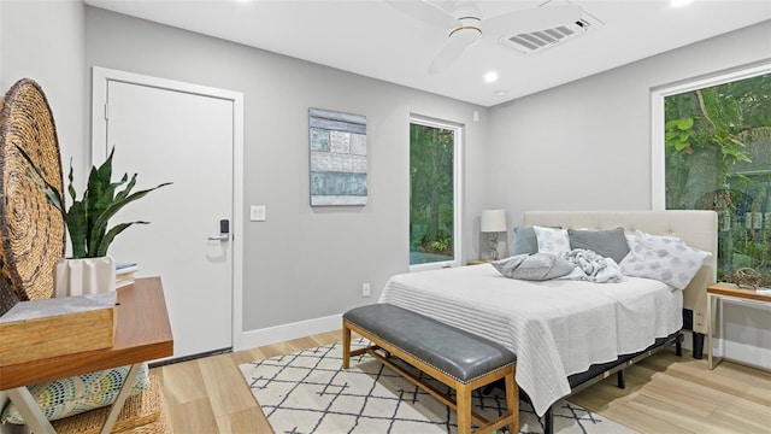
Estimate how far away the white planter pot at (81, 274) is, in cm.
105.6
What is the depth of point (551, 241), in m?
3.354
